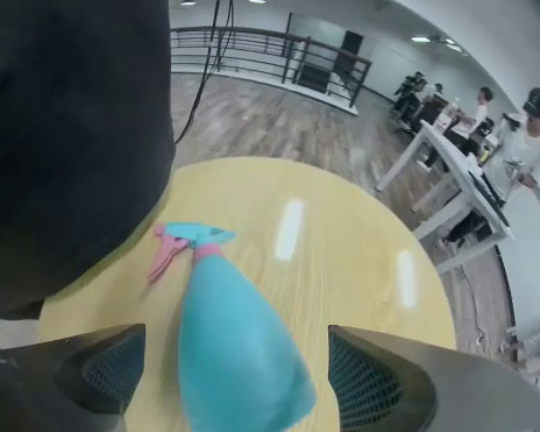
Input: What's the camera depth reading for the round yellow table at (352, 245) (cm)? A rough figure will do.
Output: 25 cm
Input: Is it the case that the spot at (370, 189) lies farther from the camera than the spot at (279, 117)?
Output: no
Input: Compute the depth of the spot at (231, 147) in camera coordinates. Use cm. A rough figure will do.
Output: 167 cm
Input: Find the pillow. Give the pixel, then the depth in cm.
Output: no pillow in view
